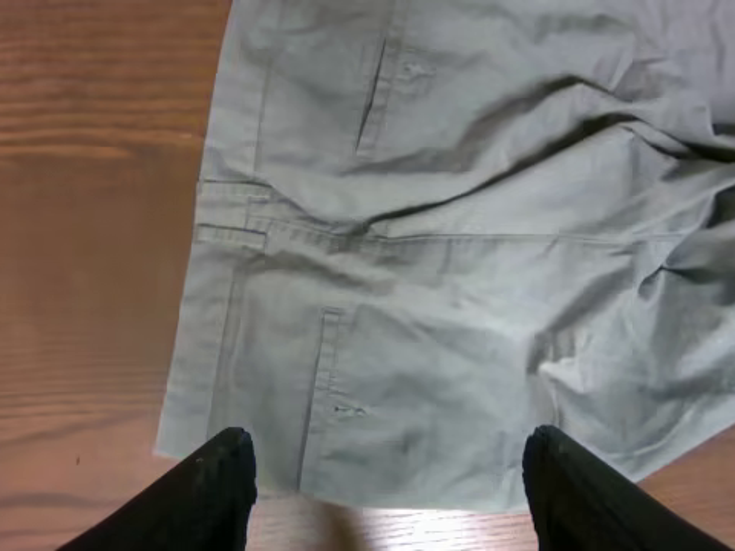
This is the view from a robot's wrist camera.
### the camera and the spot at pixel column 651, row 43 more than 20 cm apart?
yes

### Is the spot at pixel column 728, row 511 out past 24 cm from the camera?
yes

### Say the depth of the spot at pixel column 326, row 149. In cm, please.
35.4 cm

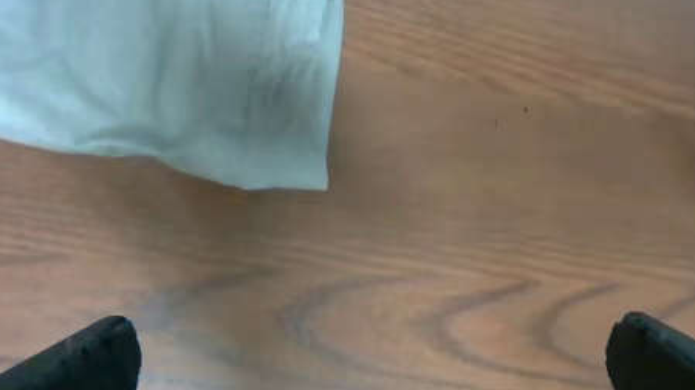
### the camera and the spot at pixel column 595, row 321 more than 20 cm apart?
yes

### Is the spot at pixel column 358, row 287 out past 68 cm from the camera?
no

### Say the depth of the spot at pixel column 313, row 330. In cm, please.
37.5 cm

